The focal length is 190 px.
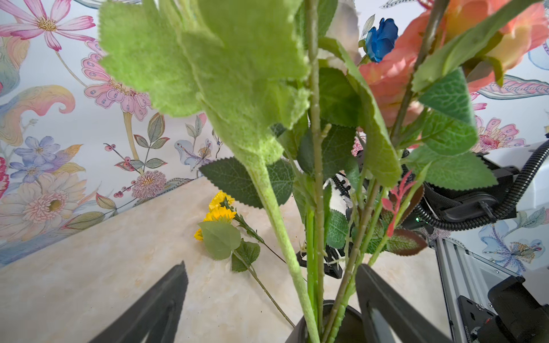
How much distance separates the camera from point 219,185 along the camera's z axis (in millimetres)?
115

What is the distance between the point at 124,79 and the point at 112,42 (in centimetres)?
1.7

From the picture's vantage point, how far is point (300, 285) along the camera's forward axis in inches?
4.93

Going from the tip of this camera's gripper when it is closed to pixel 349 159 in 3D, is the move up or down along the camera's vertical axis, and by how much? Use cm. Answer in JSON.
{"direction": "up", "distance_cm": 5.5}

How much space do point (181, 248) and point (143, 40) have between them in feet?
1.40

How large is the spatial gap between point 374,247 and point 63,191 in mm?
544

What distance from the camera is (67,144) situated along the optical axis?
35.9 cm

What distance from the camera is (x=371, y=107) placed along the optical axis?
92mm

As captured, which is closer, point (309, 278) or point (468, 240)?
point (309, 278)

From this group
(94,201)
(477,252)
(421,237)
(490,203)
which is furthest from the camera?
(477,252)

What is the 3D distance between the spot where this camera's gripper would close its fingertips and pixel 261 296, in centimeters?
32.9

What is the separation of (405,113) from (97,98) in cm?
49.8

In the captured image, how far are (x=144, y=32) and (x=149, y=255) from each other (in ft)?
1.40

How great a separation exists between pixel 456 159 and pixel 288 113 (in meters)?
0.12

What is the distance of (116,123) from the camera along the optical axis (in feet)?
1.36

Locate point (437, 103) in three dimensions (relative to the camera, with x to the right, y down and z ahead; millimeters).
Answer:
(79, -28, 92)

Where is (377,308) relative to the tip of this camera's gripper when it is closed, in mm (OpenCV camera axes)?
(42, 3, -18)

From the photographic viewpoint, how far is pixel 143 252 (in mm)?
395

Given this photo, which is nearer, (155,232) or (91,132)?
(91,132)

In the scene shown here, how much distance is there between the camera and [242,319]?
1.084 ft

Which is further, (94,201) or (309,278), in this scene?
(94,201)

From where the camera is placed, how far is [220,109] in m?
0.07

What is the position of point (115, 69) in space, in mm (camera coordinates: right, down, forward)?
(-65, -38, 80)

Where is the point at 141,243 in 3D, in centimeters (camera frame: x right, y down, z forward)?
(-27.8, 15.3, 41.1)

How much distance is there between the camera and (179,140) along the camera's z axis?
556mm

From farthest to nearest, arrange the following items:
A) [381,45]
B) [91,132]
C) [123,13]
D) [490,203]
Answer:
[91,132]
[381,45]
[490,203]
[123,13]

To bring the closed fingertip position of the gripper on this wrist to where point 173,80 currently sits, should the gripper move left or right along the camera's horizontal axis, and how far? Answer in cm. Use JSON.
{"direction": "left", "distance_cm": 4.2}
